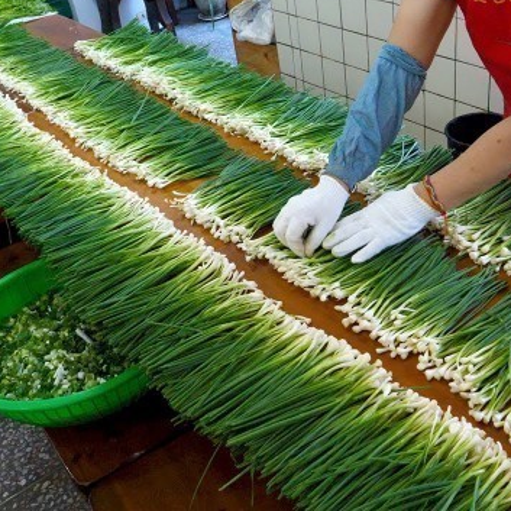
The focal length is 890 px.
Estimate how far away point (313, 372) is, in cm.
126.1
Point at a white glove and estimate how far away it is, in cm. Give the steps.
Location: (379, 225)
Edges: (324, 248), (426, 203)
Size in the image = sqrt((426 - 324)^2 + (248 - 203)^2) = 111 px
Physical size ≈ 18.3 cm
Depth = focal length * physical size / size in the image = 890 * 18.3 / 111 = 146.7 cm
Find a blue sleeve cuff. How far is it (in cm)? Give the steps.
Location: (377, 115)
Edges: (342, 180), (408, 54)
Size in the image = sqrt((408 - 342)^2 + (180 - 54)^2) = 142 px
Physical size ≈ 26.0 cm
Depth = focal length * physical size / size in the image = 890 * 26.0 / 142 = 163.0 cm
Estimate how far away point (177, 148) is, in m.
1.84
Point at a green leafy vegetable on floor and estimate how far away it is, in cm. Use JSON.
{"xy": [47, 353], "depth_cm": 165.3}
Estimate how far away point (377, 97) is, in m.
1.62
